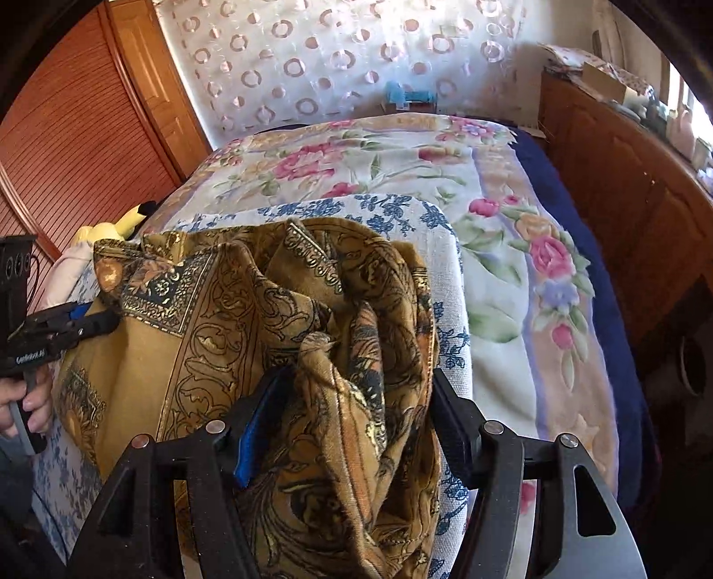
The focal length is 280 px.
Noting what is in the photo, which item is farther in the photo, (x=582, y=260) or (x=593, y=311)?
(x=582, y=260)

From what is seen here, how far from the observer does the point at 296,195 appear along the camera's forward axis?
70.9cm

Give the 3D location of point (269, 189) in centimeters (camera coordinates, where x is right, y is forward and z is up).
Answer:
(-26.2, 76.2, 34.8)

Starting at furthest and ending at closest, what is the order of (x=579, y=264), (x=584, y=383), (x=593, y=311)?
1. (x=579, y=264)
2. (x=593, y=311)
3. (x=584, y=383)

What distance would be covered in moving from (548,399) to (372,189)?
608 millimetres

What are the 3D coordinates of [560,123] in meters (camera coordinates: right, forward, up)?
(1.022, 0.884, 0.910)

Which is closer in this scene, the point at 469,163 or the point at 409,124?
the point at 469,163

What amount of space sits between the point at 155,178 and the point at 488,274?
1.251m

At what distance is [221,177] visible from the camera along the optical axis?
0.882 metres

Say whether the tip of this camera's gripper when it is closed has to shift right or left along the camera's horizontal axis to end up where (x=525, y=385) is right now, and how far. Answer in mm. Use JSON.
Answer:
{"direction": "right", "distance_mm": 251}

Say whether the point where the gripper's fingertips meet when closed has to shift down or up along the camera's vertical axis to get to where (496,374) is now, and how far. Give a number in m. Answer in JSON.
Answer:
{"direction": "down", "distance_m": 0.066}

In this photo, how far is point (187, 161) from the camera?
4.916 feet

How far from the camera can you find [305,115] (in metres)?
1.477

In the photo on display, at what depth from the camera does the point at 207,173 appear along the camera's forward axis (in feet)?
2.935

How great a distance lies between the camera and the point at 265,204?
71.0 centimetres

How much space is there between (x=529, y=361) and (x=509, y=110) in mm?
1603

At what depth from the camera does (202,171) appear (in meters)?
0.921

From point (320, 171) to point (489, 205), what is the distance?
0.496 m

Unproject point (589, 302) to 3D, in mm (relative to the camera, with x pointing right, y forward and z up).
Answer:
(449, 398, 5)

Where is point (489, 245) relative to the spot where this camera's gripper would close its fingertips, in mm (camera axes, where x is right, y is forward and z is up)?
(269, 383, 157)

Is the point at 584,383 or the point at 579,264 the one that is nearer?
the point at 584,383

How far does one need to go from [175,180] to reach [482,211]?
1.234m

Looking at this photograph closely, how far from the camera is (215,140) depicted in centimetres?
163.8

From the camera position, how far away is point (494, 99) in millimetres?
1139

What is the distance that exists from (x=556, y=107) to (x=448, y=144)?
0.867 meters

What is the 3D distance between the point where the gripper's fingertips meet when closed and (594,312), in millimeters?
516

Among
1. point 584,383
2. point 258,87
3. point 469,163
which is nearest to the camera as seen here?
point 584,383
